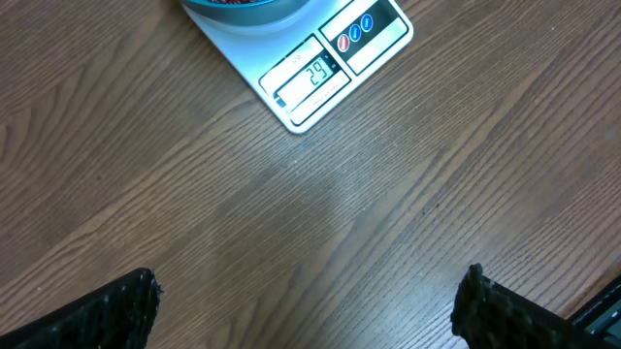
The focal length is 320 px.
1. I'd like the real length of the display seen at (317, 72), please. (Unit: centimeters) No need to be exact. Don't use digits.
five centimetres
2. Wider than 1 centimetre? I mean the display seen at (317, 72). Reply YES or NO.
YES
